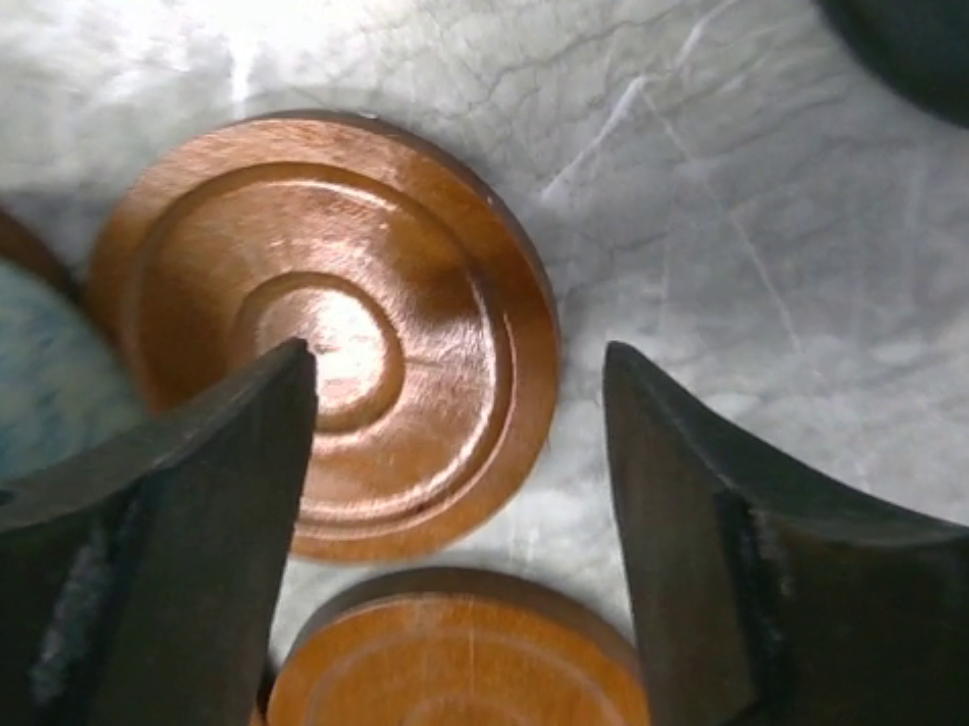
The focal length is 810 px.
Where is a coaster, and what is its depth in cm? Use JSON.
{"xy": [333, 233], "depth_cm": 17.2}
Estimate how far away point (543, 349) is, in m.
0.17
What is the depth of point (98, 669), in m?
0.07
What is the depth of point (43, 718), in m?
0.07
